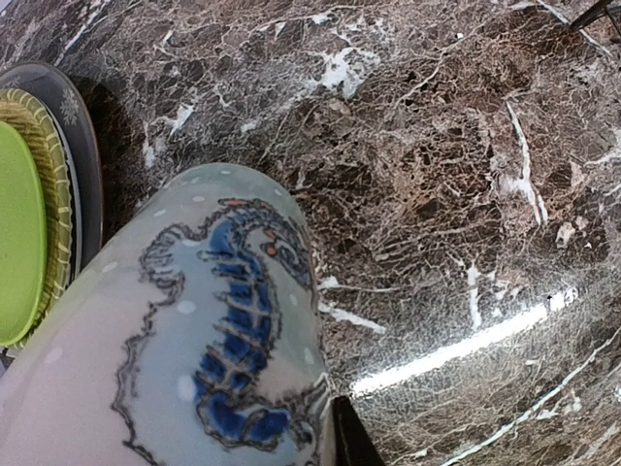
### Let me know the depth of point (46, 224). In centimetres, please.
14.5 cm.

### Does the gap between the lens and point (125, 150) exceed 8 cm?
Yes.

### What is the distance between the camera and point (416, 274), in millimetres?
168 mm.

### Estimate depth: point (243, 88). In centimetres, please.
16.7 cm.

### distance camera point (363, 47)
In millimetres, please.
156 mm.

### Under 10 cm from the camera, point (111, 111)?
No.

